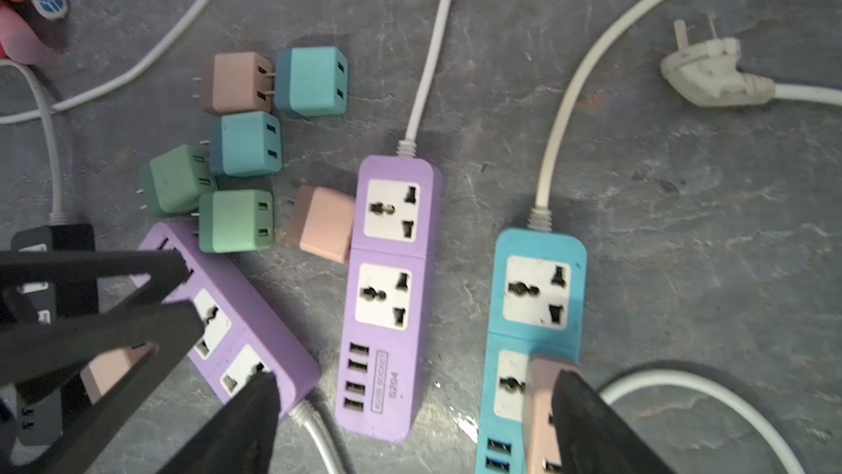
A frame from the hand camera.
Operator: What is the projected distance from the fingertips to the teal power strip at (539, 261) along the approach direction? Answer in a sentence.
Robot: Moving straight along its axis, the tool tip reaches the level of the teal power strip at (539, 261) after 0.101 metres.
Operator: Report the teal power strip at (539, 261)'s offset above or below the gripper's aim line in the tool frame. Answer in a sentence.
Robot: The gripper's vertical error to the teal power strip at (539, 261), expressed in its own frame, is 0.038 metres down.
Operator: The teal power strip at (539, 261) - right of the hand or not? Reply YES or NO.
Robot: YES
